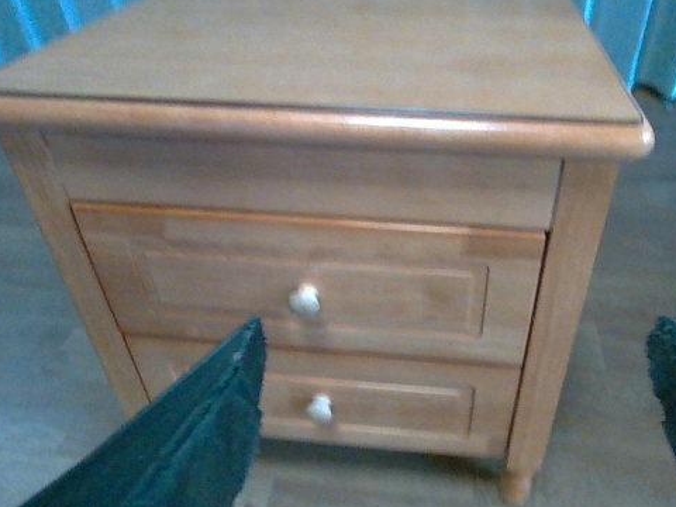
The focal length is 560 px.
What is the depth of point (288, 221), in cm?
43.1
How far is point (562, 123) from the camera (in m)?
0.365
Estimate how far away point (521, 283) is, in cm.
44.1
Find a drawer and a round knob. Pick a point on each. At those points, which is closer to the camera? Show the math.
Drawer: at (403, 289), depth ~ 45.7 cm
Round knob: at (318, 410), depth ~ 54.6 cm
Compare the depths: 45.7 < 54.6
Closer to the camera: drawer
